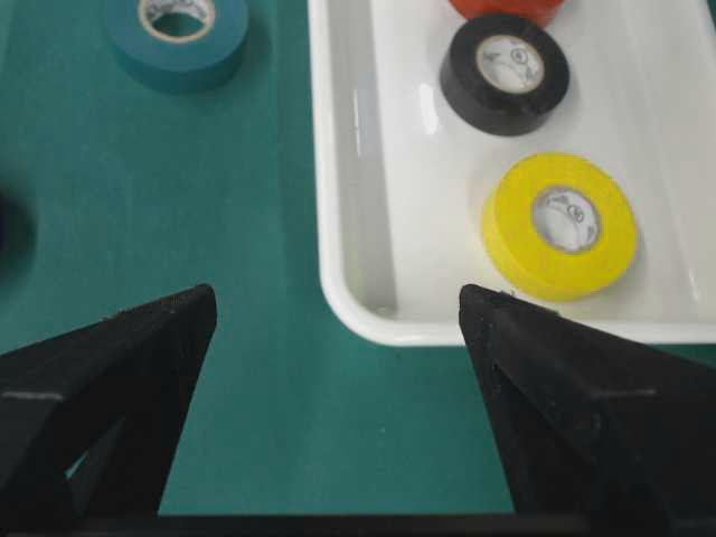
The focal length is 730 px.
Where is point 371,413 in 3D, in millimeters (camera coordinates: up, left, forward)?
(-59, -8, 318)

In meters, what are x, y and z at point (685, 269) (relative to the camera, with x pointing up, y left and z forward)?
(0.005, -0.171, 0.375)

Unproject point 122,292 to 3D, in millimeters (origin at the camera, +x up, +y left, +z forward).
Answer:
(-6, 101, 317)

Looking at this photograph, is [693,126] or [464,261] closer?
[464,261]

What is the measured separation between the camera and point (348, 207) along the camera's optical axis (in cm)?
34.0

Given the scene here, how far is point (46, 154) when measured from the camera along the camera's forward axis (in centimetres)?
33.4

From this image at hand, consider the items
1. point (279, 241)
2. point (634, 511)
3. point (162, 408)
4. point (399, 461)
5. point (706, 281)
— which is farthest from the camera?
point (706, 281)

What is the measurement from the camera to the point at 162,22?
14.58 inches

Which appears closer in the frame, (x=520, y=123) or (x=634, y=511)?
(x=634, y=511)

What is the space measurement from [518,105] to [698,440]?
31.2cm

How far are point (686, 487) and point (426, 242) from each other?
0.278 metres

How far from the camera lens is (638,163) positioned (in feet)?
1.295

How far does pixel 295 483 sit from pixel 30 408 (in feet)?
0.744

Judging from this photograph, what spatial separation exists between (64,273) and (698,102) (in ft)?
1.076

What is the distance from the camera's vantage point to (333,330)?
0.328 meters

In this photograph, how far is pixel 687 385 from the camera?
3.53 inches

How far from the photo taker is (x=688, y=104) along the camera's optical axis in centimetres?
38.9

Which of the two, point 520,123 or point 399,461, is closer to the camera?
point 399,461

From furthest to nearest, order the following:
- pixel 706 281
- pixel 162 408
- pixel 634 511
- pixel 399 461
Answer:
1. pixel 706 281
2. pixel 399 461
3. pixel 162 408
4. pixel 634 511

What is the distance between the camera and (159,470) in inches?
4.90

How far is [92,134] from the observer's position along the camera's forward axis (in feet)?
1.122

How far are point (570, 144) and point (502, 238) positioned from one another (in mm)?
87

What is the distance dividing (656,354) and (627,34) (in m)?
0.378
